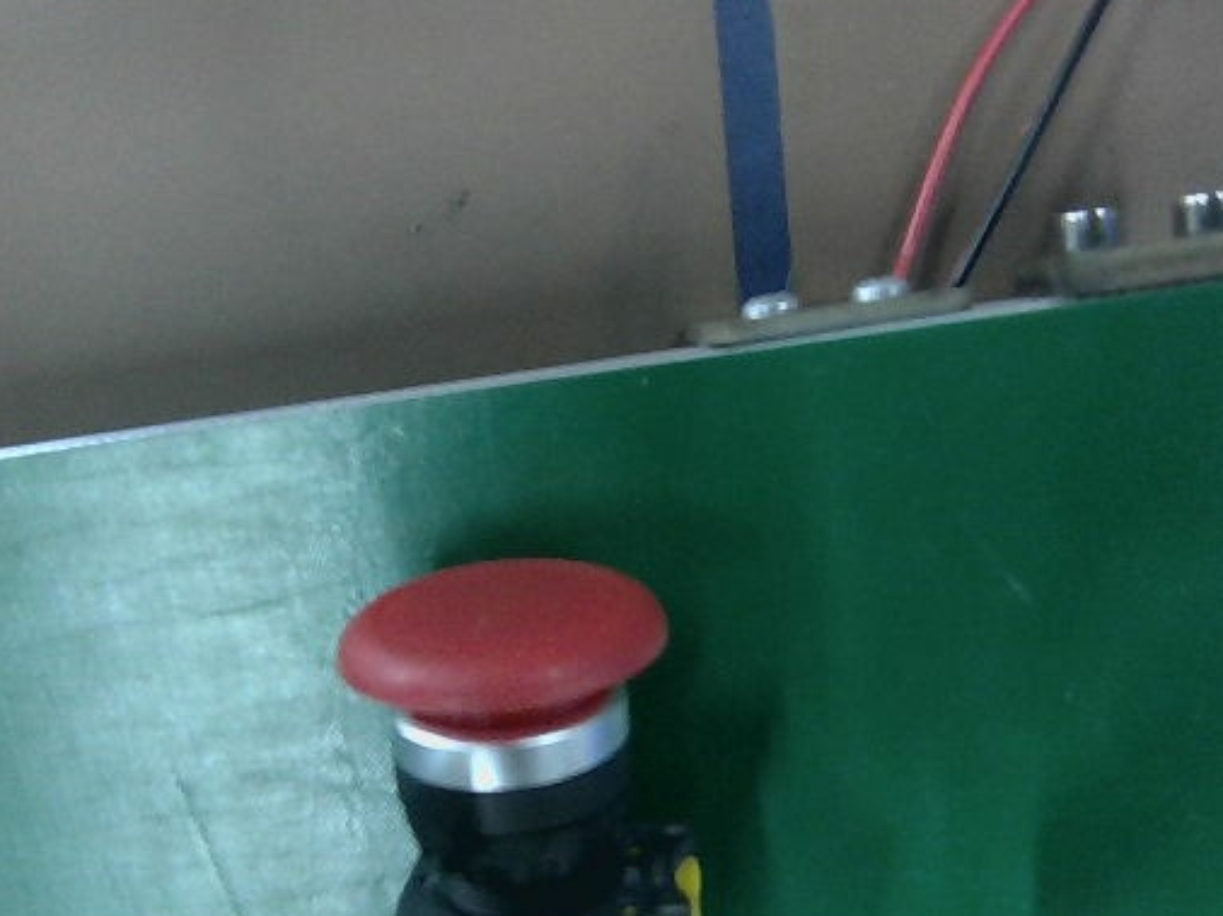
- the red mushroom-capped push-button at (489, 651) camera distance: 13.1 cm
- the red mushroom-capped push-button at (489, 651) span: 4.0 cm
